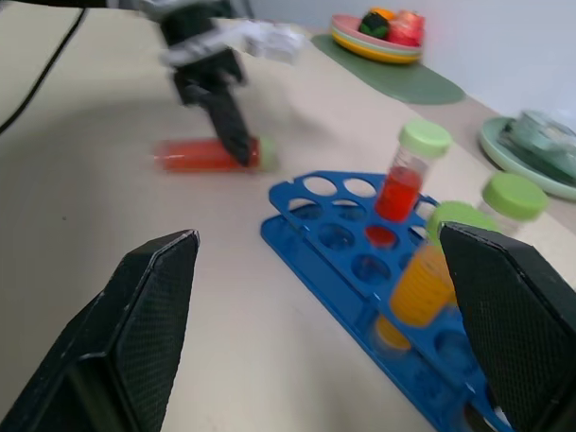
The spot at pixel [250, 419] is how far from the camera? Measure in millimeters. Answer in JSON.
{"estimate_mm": 212}
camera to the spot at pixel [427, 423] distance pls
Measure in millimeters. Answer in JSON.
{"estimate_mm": 229}
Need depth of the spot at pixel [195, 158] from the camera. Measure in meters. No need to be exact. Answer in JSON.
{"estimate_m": 0.35}
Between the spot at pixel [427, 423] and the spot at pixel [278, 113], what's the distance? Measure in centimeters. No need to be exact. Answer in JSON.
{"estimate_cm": 38}
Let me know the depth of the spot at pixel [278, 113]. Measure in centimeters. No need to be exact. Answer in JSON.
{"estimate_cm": 49}
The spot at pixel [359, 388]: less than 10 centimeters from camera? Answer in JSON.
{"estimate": false}
